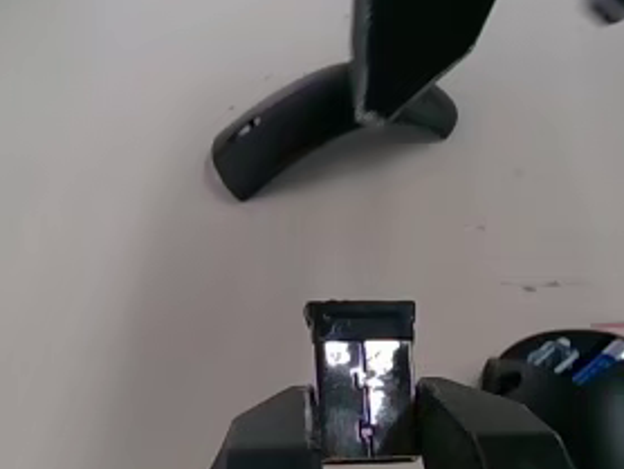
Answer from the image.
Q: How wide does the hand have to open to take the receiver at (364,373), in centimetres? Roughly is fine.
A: 1 centimetre.
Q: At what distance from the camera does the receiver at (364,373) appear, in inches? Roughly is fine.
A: 4 inches.
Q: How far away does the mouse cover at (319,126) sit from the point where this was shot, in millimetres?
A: 376 millimetres.
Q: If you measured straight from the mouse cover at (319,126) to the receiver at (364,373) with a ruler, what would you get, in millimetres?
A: 294 millimetres.
